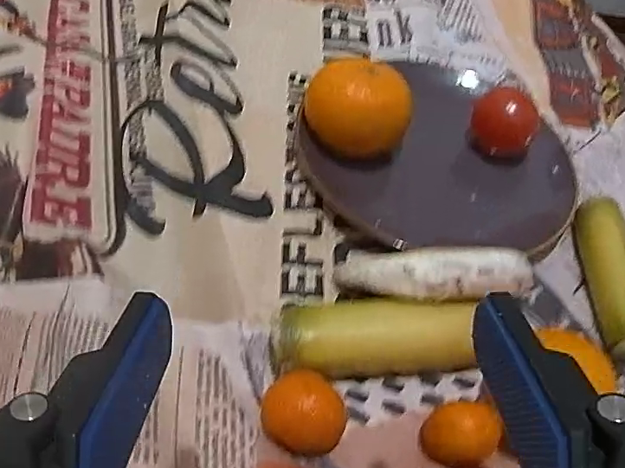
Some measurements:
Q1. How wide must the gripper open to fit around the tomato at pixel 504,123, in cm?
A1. Approximately 4.7 centimetres

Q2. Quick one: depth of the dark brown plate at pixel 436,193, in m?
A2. Approximately 0.337 metres

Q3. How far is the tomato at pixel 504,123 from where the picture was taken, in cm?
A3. Approximately 34.6 centimetres

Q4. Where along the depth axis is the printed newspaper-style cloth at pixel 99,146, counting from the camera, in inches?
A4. Approximately 12.8 inches

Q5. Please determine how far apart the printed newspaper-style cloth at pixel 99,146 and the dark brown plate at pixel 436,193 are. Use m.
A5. Approximately 0.220 metres

